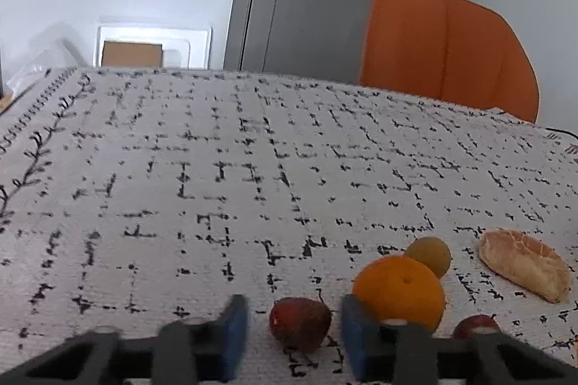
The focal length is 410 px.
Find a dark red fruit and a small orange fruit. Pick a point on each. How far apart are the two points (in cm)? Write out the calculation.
Dark red fruit: at (298, 320), depth ≈ 15.5 cm
Small orange fruit: at (396, 285), depth ≈ 16.2 cm
Offset across the image ≈ 4.2 cm
Depth offset = 16.2 - 15.5 = 0.7 cm
Total distance = √(offset across the image² + depth offset²) = √(4.2² + 0.7²) = 4.3 cm
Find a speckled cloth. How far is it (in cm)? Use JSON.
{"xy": [130, 201], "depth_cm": 21.7}
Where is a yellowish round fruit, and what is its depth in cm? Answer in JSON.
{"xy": [430, 251], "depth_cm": 20.8}
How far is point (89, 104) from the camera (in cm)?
31.5
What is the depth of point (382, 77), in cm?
66.0
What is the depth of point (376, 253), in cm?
22.7
